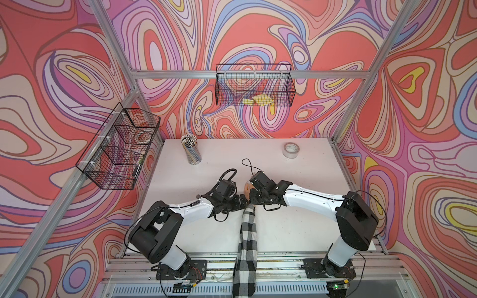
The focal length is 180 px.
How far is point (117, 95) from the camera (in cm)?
83.4
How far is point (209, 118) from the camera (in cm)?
114.4
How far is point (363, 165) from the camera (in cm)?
99.2
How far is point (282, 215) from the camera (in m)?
0.906
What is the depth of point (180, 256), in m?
0.619
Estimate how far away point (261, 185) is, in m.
0.686
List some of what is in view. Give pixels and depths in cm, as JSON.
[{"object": "yellow sticky notes", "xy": [263, 99], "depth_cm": 93.1}, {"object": "clear tape roll", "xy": [291, 150], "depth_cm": 116.2}, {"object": "aluminium crossbar back", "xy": [135, 74], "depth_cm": 89.5}]
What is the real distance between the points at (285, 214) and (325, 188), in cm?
28.5
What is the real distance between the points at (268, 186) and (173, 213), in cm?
34.4
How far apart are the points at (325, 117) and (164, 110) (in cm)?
99.4
